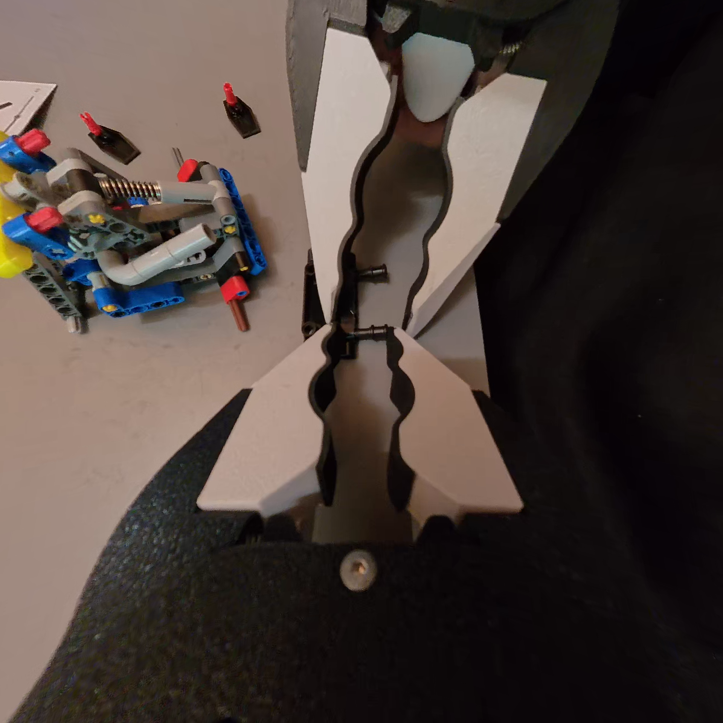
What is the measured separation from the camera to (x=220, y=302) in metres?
0.157

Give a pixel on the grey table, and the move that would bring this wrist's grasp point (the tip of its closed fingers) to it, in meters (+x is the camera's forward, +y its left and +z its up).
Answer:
(156, 391), offset (-0.009, 0.097, -0.029)

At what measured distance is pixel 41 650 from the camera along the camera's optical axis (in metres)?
0.116

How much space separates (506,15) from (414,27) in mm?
29

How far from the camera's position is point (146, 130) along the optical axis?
0.599 ft

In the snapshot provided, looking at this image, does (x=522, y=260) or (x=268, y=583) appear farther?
(x=522, y=260)

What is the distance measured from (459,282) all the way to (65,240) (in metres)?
0.167

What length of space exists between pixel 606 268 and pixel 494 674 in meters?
0.164

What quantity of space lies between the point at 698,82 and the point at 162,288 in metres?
0.250

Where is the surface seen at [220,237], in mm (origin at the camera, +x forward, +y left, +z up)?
(146, 68, 60)

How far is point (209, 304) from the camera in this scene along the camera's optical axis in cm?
15.6

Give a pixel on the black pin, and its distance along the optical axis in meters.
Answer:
(373, 332), 0.148 meters

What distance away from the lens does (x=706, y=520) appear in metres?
0.114

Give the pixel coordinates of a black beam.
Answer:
(348, 301)

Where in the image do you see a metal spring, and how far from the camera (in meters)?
[131, 188], 0.110 meters

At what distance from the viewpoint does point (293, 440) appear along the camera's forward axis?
78 millimetres

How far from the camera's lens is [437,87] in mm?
118

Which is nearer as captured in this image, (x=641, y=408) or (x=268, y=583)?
(x=268, y=583)

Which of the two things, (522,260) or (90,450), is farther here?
(522,260)

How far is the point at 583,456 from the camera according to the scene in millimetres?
142

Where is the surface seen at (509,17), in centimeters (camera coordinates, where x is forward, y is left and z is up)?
(8.6, -4.2, 9.7)
